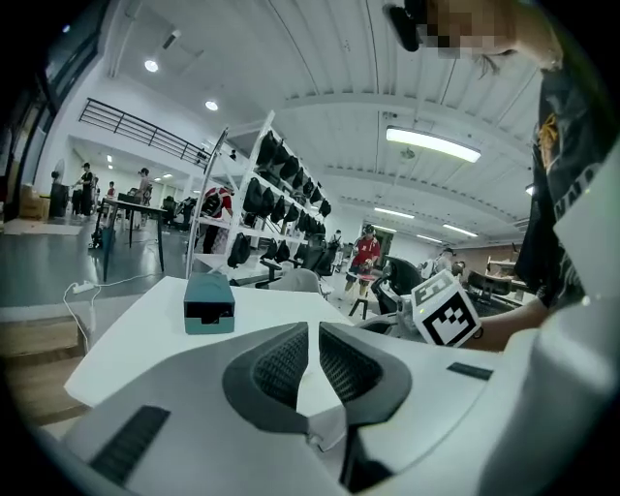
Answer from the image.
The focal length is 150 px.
- Depth to the teal box near (x=207, y=302), please.
- I'd say 35.6 cm.
- Given the spot at pixel (x=186, y=313) and the spot at pixel (x=201, y=255), return the one closer to the camera.
- Closer: the spot at pixel (x=186, y=313)
- When you look at this picture and think about how far things are from the camera, which would you say is nearer, the spot at pixel (x=410, y=191) or the spot at pixel (x=394, y=246)?
- The spot at pixel (x=410, y=191) is closest.
